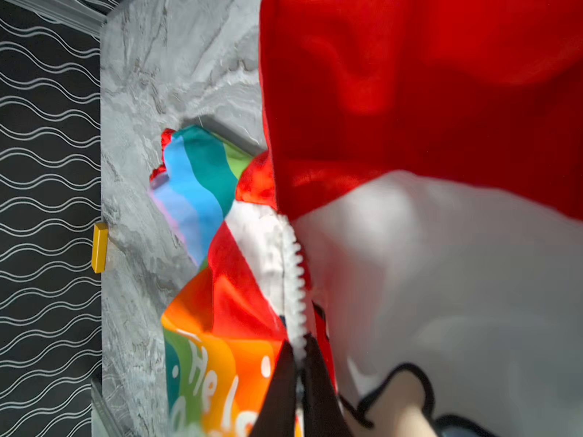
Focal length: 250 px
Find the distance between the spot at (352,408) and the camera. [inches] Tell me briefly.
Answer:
Relative to the camera, the spot at (352,408) sits at a depth of 4.9 inches.
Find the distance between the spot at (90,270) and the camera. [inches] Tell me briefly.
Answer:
Relative to the camera, the spot at (90,270) sits at a depth of 22.2 inches.
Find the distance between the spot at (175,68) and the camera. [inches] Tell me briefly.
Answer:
Relative to the camera, the spot at (175,68) sits at a depth of 11.6 inches.
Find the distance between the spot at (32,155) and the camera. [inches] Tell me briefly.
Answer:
Relative to the camera, the spot at (32,155) sits at a depth of 18.2 inches.
